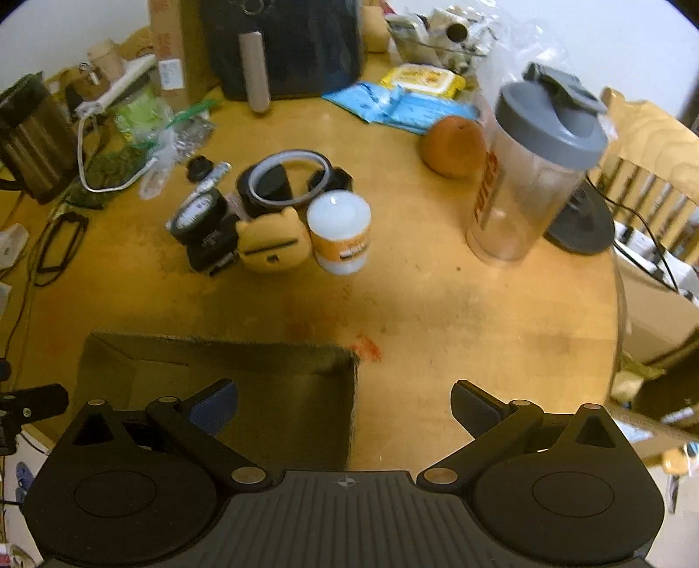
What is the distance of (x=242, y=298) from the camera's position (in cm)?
31.3

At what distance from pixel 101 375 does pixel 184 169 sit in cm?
31.8

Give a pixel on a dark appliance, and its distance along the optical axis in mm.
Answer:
(284, 44), 369 mm

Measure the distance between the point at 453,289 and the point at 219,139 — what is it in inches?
15.97

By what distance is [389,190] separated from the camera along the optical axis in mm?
367

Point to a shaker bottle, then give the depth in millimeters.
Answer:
(529, 175), 202 millimeters

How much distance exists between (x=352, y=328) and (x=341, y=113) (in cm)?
34.9

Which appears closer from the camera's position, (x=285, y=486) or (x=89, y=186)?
(x=285, y=486)

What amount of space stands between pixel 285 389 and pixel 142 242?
0.891 feet

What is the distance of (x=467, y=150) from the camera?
0.327 meters

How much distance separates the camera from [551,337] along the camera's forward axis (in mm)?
279

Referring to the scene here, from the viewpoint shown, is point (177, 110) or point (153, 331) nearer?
point (153, 331)

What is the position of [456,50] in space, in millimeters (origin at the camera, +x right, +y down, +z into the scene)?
(171, -390, 372)

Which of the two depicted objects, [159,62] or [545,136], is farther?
[159,62]

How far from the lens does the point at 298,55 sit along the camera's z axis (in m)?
0.390

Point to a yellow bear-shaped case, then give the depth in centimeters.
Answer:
(273, 245), 28.7 centimeters

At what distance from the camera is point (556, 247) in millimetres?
323

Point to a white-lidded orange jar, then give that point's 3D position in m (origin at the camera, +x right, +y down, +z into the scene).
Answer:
(341, 238), at (-0.004, -0.054, 0.268)

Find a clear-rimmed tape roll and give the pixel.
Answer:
[288, 179]

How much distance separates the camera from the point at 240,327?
30.0 cm

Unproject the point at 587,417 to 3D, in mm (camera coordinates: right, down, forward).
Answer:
(69, 33, 71)

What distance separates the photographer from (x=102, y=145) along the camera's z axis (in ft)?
1.598

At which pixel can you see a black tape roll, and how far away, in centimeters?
[199, 216], 32.2 centimeters
